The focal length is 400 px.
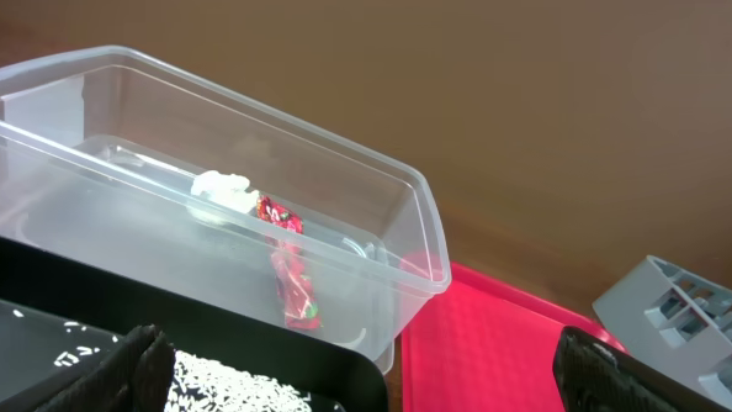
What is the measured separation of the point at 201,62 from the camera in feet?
1.819

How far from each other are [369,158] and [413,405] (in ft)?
0.726

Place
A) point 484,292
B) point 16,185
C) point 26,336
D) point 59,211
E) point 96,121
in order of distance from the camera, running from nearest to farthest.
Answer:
point 26,336 < point 16,185 < point 59,211 < point 96,121 < point 484,292

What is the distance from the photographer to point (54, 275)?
22.9cm

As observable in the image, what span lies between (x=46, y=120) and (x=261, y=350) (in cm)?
23.4

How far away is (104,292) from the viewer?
0.235m

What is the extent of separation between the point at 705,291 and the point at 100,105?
2.489 feet

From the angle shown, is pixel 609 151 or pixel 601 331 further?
pixel 609 151

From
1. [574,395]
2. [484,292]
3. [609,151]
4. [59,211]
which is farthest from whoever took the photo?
[609,151]

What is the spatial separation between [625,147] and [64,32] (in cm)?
81.8

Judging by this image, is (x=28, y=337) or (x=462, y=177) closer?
(x=28, y=337)

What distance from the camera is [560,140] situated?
59.3 cm

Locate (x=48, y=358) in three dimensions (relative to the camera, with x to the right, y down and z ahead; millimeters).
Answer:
(-176, 84, 218)

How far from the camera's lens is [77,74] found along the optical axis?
31.0 cm

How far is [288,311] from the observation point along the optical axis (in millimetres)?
268

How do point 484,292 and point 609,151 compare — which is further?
point 609,151

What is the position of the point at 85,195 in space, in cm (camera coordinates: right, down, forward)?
(-16.3, -0.6, 23.0)

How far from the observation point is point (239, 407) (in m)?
0.240

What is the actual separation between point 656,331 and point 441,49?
0.436m

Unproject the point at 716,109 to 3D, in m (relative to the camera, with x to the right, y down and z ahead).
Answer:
(0.499, -0.138, 0.565)

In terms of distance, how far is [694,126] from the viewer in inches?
22.73

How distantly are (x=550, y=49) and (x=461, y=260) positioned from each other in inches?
12.05

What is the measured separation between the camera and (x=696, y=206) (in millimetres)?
640
